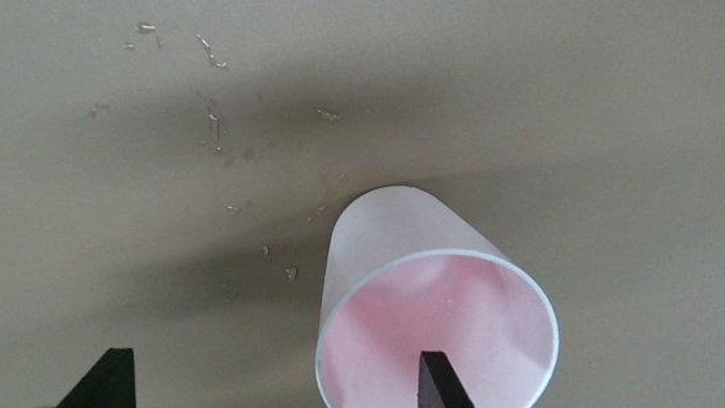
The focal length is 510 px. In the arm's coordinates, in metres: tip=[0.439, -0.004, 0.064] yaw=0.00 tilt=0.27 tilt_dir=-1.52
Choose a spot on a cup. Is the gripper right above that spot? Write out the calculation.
Cup: at (418, 272)
Where the gripper would land: (284, 252)
Gap right in the picture: about 0.061 m
Gap up in the picture: about -0.011 m
Picture right, in the arm's axes = (cos(yaw), sin(yaw)) = (cos(0.00), sin(0.00)) = (1.000, 0.000)
Picture up, in the arm's axes = (-sin(yaw), cos(yaw)) = (0.000, 1.000)
Move = gap right * picture right + gap up * picture up = 0.061 * (1.000, 0.000) + (-0.011) * (0.000, 1.000) = (0.061, -0.011) m
Target = tip + move = (0.439, -0.004) + (0.061, -0.011) = (0.500, -0.015) m
Length of the move = sqrt(0.061^2 + (-0.011)^2) = 0.062 m
Lined up (within 0.02 m)? 0.062 >= 0.02, so no
